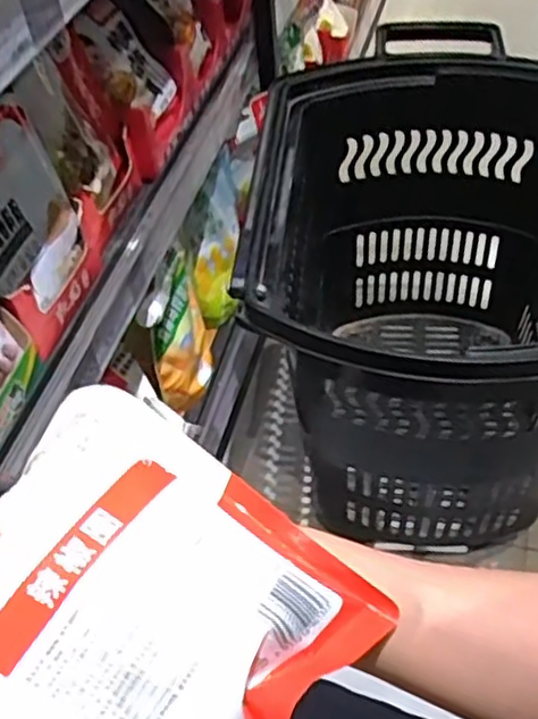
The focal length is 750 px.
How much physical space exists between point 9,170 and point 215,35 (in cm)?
43.1

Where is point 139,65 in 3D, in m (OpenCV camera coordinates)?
(-0.132, -0.300, 0.822)

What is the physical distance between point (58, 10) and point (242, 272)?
221 millimetres

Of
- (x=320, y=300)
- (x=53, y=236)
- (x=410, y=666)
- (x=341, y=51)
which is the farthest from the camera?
(x=341, y=51)

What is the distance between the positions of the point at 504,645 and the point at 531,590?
1.18 inches

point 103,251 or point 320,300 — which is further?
point 320,300

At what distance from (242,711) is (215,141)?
29.47 inches

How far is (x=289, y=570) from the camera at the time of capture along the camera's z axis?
32.6cm

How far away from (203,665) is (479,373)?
0.339m

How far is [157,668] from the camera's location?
28.7cm

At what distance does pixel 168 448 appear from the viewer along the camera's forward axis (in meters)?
0.349

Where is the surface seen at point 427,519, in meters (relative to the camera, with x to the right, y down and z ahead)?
(0.166, 0.168, 0.767)

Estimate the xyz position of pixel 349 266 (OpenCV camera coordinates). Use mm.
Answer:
(107, -121, 1004)

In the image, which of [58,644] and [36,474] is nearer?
[58,644]

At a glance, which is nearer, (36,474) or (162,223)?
(36,474)

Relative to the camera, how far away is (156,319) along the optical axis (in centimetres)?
79.0

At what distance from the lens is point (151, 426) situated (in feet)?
1.158

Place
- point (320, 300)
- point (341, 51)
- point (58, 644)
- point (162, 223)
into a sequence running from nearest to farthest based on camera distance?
point (58, 644) → point (162, 223) → point (320, 300) → point (341, 51)

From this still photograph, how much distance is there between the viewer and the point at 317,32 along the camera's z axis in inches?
55.11

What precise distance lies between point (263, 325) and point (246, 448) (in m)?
0.408

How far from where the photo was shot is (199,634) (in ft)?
0.963

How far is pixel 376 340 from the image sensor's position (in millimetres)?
1050

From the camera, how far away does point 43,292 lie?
0.629 meters
